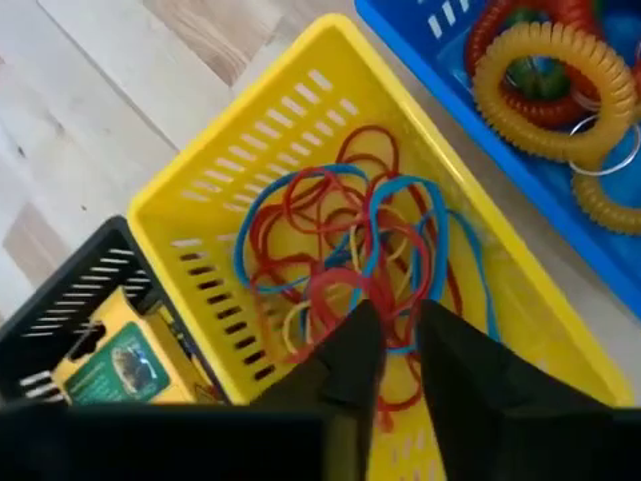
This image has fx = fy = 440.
Which sits nearest the claw tips: the black basket at pixel (23, 353) or the yellow-green crayon box at pixel (138, 369)?
A: the black basket
B: the yellow-green crayon box
B
does the yellow basket at pixel (327, 91) fall within 18 centimeters of gripper tips
A: Yes
B: No
A
